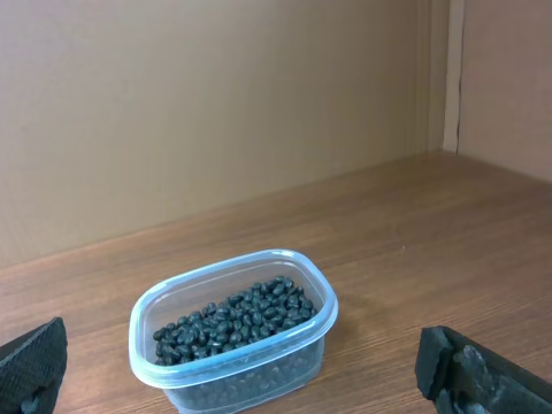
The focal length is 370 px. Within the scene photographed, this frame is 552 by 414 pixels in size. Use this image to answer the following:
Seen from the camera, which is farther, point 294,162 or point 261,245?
point 294,162

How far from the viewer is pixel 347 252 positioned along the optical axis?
0.468 m

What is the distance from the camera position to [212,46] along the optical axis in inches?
21.48

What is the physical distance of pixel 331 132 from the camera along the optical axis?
660 mm

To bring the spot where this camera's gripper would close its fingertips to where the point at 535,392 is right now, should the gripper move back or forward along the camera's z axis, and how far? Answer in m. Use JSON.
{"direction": "back", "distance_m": 0.029}

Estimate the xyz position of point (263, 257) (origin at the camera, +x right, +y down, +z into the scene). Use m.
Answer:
(-0.012, 0.047, 0.354)

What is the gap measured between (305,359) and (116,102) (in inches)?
17.61

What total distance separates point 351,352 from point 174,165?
399mm

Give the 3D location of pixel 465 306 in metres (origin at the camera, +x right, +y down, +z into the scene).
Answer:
(0.176, 0.093, 0.360)

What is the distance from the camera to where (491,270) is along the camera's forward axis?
1.315 feet

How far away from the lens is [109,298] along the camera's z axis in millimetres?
448

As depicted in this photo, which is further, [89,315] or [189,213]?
[189,213]

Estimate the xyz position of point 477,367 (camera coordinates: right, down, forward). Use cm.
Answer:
(4.1, 3.3, 7.8)

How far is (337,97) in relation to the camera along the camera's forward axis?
63.9 centimetres

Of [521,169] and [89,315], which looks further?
[521,169]

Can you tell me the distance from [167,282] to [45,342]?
25.9 cm

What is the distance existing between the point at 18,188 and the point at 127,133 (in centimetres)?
18.1

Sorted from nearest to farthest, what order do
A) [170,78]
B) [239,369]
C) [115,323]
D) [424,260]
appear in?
[239,369] → [115,323] → [424,260] → [170,78]

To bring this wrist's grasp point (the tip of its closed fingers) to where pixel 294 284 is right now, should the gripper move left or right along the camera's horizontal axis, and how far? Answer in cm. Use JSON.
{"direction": "right", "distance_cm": 2.5}

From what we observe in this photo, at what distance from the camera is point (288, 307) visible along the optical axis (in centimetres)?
31.9

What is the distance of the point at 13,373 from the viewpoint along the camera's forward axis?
70 mm

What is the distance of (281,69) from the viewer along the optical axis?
1.940 ft

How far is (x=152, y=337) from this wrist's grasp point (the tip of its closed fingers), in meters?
0.235

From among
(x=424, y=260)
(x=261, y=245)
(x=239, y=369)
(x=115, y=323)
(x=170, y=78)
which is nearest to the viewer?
(x=239, y=369)

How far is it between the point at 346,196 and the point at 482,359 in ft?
1.775

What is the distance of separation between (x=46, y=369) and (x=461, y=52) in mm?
756

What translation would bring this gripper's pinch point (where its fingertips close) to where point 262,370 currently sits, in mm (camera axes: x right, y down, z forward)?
(-2, 82, 171)
